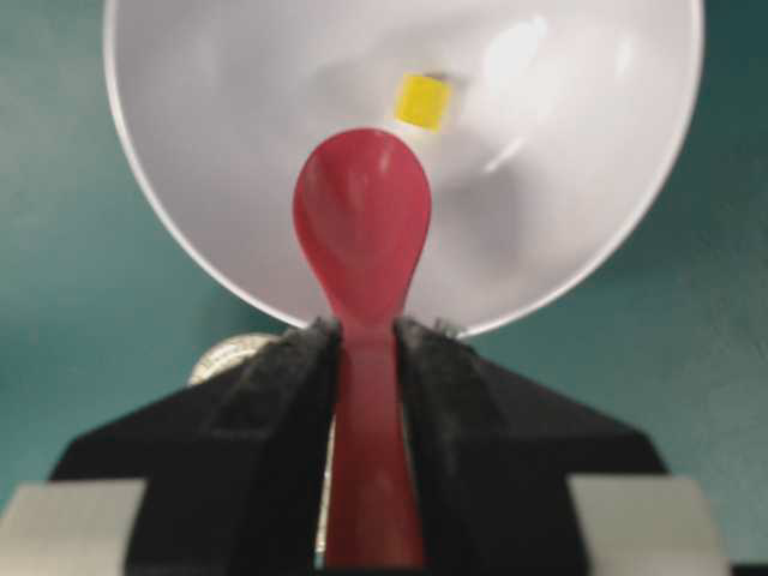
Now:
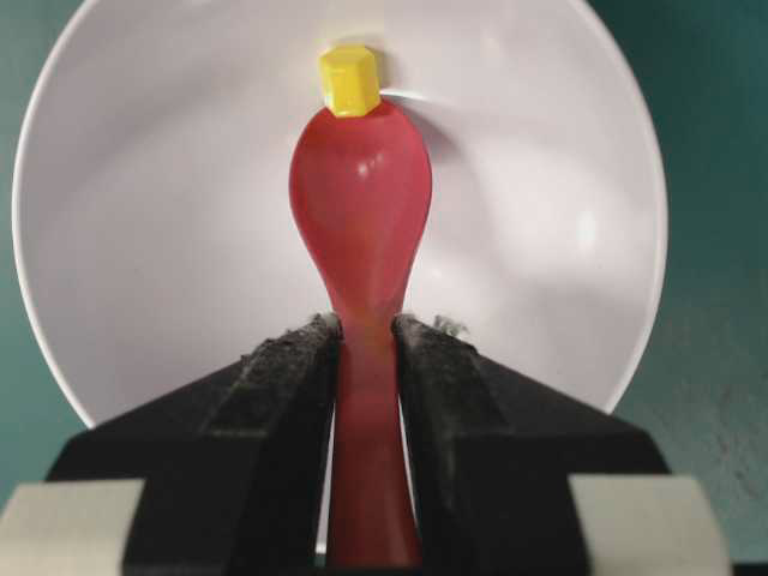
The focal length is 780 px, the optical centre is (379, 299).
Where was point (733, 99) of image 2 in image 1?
out of view
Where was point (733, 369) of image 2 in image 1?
out of view
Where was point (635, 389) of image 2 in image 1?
[679, 177]
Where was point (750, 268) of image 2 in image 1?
out of view
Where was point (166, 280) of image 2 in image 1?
[216, 73]
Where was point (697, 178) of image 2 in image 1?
out of view
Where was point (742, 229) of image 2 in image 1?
out of view
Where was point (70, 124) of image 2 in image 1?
out of view
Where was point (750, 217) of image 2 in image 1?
out of view
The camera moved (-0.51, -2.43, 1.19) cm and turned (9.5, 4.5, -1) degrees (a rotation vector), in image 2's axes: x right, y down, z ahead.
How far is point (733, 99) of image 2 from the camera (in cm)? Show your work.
Match in image 1: out of view, so can't triangulate
Depth ≈ 23.3 cm
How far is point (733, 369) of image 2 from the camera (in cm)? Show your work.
Match in image 1: out of view, so can't triangulate
Depth ≈ 24.8 cm
